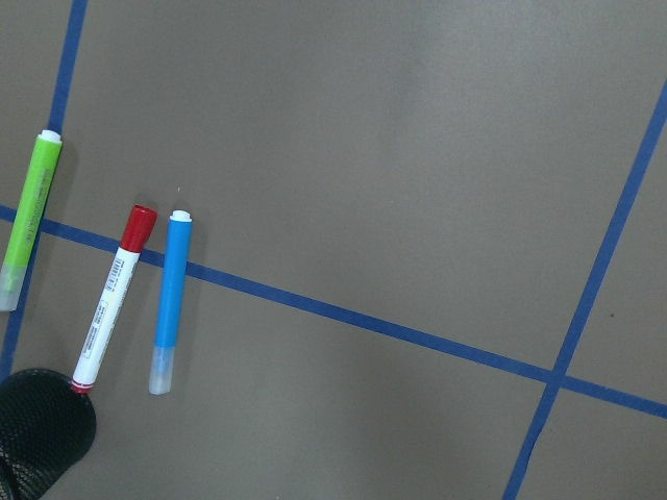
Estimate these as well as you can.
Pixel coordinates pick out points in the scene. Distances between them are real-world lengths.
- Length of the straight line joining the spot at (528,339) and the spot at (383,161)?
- Close to 165 mm.
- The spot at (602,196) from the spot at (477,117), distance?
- My estimate is 103 mm.
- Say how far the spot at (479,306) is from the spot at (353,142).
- I get 147 mm.
